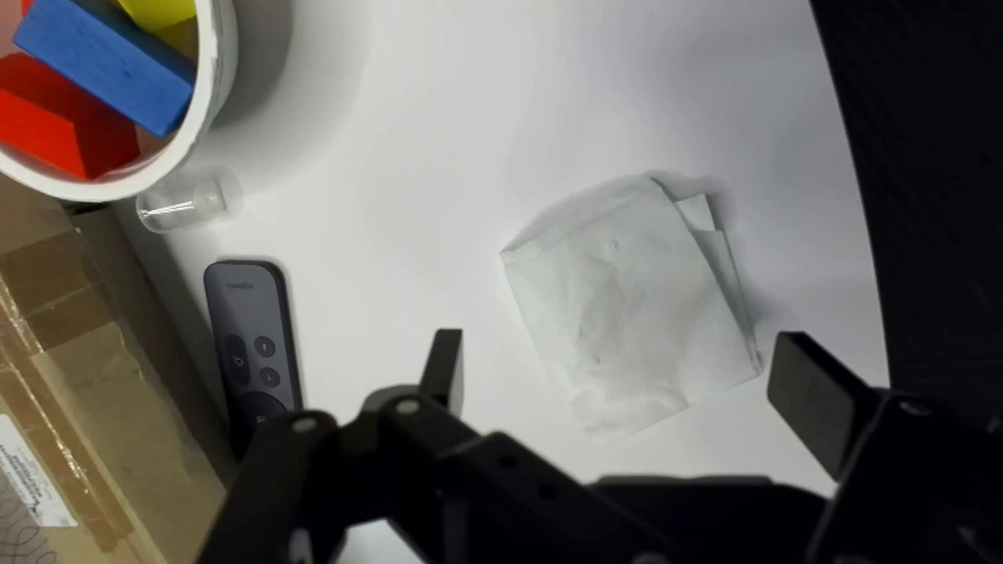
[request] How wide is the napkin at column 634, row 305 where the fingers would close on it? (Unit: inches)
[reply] 4.1 inches.
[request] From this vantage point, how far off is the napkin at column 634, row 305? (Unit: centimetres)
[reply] 26.8 centimetres.
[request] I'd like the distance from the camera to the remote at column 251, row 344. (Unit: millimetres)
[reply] 338 millimetres.
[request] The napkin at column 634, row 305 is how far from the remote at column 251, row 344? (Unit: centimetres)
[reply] 22.2 centimetres.
